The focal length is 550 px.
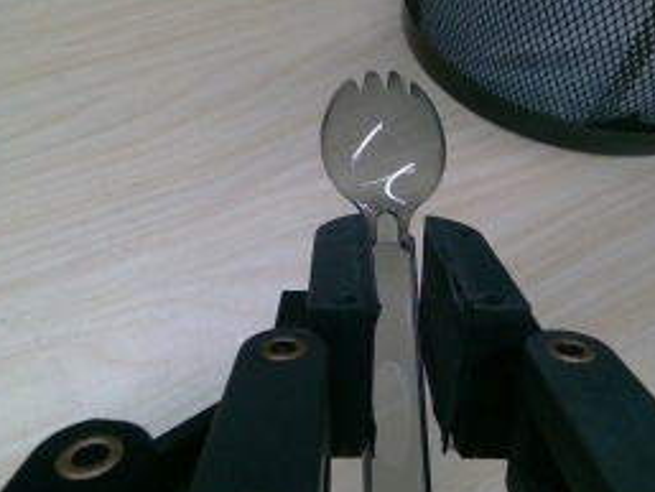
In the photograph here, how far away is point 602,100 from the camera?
0.727 ft

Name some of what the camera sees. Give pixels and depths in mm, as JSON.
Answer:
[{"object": "metal spork", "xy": [386, 161], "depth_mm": 121}]

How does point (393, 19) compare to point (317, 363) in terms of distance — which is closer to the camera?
point (317, 363)

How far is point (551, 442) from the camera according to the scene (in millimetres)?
63

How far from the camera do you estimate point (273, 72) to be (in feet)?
0.899

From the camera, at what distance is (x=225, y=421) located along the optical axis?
2.35 inches

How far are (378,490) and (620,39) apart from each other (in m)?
0.193

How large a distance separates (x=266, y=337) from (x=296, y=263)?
0.456 ft

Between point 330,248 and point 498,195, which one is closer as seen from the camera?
point 330,248

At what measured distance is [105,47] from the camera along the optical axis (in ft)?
0.933

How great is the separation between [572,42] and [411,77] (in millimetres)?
84

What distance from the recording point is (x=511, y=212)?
227mm

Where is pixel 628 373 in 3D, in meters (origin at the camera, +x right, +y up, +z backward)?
(0.037, -0.016, -0.066)

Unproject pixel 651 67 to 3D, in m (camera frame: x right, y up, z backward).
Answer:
(0.123, 0.068, -0.204)

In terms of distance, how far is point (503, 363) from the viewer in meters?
0.078

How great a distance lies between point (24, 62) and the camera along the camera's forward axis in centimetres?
27.7

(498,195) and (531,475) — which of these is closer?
(531,475)

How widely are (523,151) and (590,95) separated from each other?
1.44 inches
